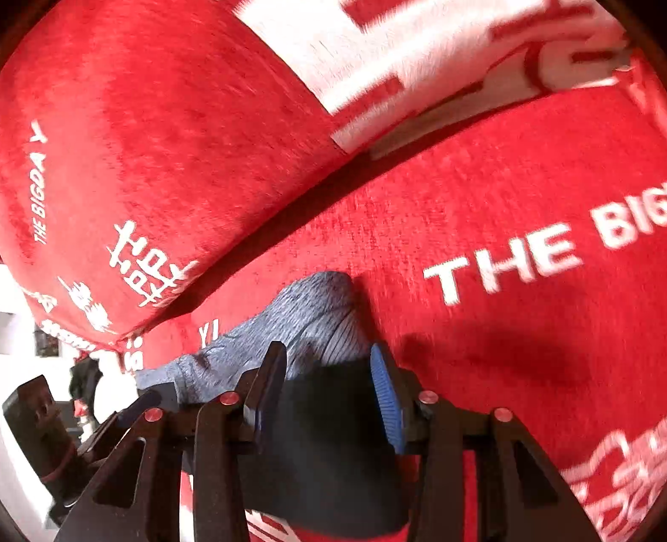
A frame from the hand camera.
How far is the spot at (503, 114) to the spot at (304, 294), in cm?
Best guess: 19.4 cm.
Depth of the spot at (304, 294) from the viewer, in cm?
It's roughly 15.5 cm from the lens.
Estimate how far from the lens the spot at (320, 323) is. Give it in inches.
Estimated at 5.7 in.
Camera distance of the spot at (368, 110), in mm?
It's roughly 132 mm from the lens.
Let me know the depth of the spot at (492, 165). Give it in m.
Close to 0.139 m.
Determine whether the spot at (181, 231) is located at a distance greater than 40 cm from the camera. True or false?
False.
